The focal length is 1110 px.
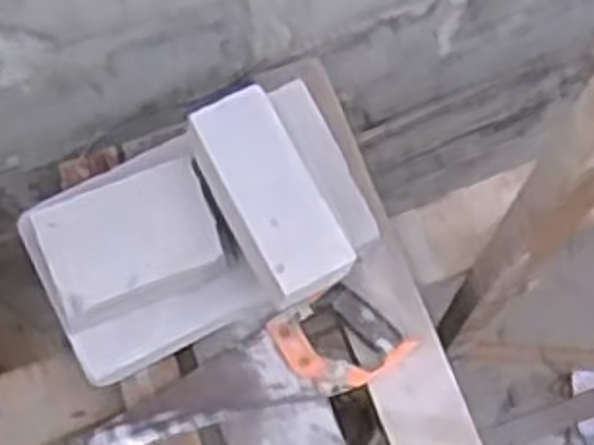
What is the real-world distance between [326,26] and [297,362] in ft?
1.32

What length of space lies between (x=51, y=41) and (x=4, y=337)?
66.1 cm

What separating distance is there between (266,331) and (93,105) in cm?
32.0

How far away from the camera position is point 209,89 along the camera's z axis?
133.5 centimetres

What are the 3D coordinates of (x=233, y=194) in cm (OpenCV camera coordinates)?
(-5.9, -2.6, 103.1)

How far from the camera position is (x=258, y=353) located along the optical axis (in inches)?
47.96

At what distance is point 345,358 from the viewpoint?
122.4cm

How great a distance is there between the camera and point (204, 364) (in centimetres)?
123.2

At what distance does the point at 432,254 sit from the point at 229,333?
26.0cm

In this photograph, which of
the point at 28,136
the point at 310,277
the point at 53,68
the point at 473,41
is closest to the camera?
the point at 310,277

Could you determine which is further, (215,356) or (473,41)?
(473,41)

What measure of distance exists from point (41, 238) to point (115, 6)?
0.24m

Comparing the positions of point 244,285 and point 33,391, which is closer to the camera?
point 244,285

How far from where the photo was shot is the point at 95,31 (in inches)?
42.86

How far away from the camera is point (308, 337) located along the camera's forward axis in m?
1.23

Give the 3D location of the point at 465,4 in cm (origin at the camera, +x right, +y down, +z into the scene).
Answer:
(21.7, -28.1, 143.4)

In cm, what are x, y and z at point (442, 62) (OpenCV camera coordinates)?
(20.8, -22.9, 159.7)

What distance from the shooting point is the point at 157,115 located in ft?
4.39

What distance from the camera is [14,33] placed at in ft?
3.41

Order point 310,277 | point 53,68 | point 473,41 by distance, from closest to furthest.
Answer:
point 310,277
point 53,68
point 473,41

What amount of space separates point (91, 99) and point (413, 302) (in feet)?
1.39

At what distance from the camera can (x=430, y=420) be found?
4.018 ft

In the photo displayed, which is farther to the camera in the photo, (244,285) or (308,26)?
(308,26)
